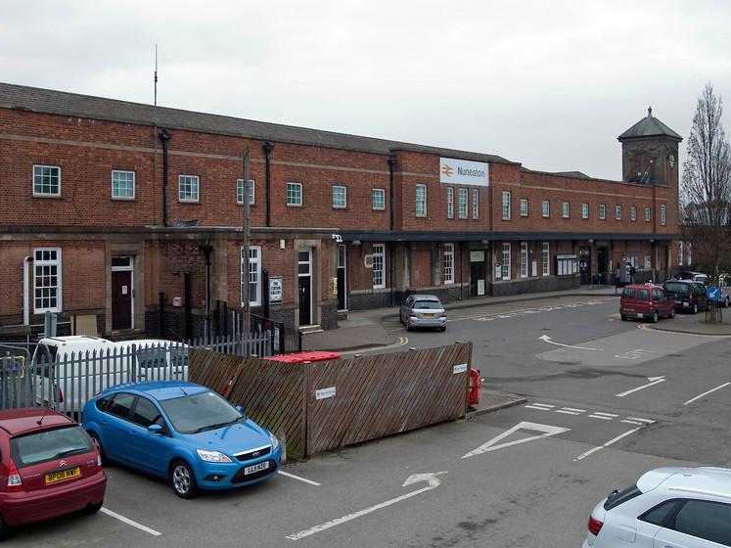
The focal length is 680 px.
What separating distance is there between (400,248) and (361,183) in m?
4.43

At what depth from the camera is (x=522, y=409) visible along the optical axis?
1574 cm

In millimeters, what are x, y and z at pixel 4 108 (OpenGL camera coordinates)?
(-11888, 5462, -22598)

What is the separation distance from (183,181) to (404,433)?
18.1 m

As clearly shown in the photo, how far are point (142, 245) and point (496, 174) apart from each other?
25565 mm

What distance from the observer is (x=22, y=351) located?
21.0 metres

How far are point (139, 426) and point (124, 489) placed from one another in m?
0.93

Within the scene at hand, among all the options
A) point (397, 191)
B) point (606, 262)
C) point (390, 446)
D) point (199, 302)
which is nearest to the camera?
point (390, 446)

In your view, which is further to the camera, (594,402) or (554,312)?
(554,312)

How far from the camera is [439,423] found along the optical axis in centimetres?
1429

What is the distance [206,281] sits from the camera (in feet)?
76.5

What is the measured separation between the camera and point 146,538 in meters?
8.32

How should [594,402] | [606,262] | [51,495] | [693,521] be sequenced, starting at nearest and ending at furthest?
[693,521] < [51,495] < [594,402] < [606,262]

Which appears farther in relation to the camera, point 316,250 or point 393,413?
point 316,250

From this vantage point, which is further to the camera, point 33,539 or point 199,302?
point 199,302

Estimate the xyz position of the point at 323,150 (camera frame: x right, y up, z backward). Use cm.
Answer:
(-209, 614, -3387)

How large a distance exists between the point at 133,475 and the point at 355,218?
25966 mm

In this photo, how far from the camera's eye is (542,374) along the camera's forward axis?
800 inches

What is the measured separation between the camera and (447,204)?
4104 cm

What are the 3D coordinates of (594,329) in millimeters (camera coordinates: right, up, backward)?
(10178, -2457, -30220)

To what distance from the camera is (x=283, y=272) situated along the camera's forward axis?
24.8 m

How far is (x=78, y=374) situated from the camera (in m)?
11.9

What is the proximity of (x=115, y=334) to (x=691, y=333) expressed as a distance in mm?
23514
